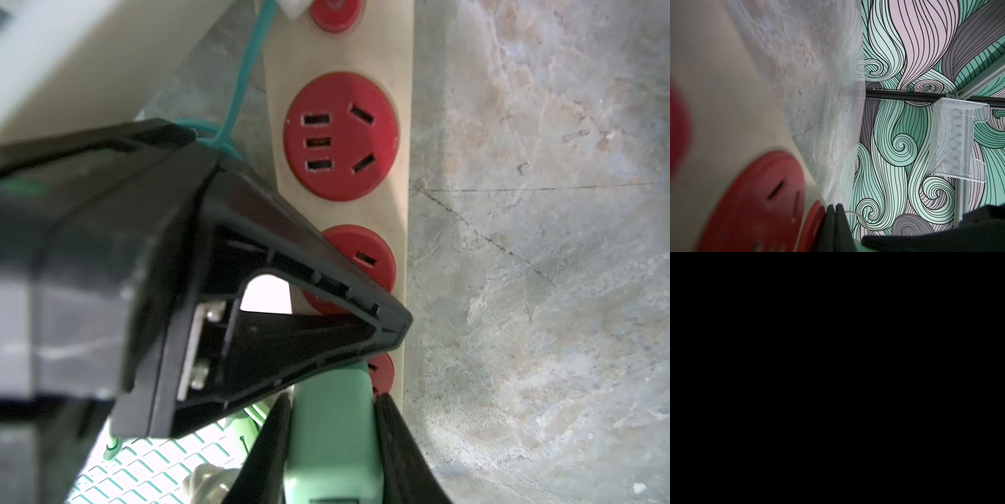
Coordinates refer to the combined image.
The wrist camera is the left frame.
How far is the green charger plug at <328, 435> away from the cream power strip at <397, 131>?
8.7 cm.
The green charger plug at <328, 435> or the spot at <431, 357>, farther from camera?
The spot at <431, 357>.
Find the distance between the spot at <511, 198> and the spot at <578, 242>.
3.7 cm.
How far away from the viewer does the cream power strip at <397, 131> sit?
9.1 cm.
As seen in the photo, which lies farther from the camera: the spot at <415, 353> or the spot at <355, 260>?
The spot at <415, 353>.
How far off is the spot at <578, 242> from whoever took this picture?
13.0 cm.
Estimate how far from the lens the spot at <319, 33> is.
8.4 cm.
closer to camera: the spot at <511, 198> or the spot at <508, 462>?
The spot at <511, 198>.
